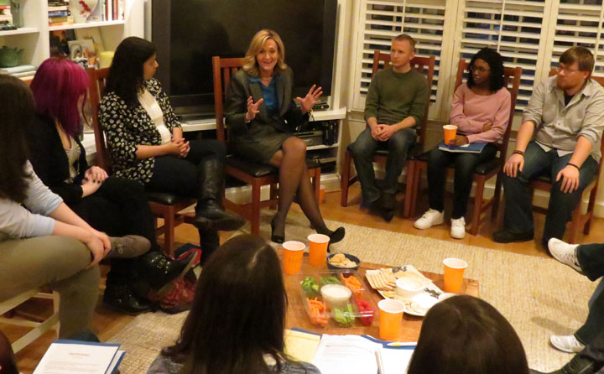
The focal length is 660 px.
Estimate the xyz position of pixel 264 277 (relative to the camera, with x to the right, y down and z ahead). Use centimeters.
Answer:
(-7, 18, 128)

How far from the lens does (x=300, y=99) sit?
3771 mm

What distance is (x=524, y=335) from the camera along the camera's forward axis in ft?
9.24

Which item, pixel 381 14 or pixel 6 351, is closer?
pixel 6 351

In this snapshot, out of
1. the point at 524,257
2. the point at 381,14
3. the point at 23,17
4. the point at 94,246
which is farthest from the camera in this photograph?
the point at 381,14

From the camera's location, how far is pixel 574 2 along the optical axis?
3.98 metres

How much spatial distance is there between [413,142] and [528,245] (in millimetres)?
914

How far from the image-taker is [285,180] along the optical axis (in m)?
3.56

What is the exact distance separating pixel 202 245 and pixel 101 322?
0.71 metres

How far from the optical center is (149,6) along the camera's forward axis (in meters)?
3.65

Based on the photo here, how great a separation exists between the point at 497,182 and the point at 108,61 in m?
2.47

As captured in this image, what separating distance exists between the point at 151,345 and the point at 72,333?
1.23ft

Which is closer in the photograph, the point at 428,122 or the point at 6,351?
the point at 6,351

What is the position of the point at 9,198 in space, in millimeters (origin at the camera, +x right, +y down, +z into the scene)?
(-946, 37, 2123)

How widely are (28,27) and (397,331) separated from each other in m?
2.15

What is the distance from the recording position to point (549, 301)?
3.11 meters

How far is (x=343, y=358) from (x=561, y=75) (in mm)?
2494

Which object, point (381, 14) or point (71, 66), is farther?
point (381, 14)

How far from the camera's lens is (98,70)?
10.2 ft

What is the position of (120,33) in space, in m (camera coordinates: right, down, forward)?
(-1.02, -0.86, 3.69)

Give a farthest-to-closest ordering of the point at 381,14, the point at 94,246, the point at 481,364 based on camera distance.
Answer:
1. the point at 381,14
2. the point at 94,246
3. the point at 481,364

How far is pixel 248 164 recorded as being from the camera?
3617mm

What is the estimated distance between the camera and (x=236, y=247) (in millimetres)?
1309
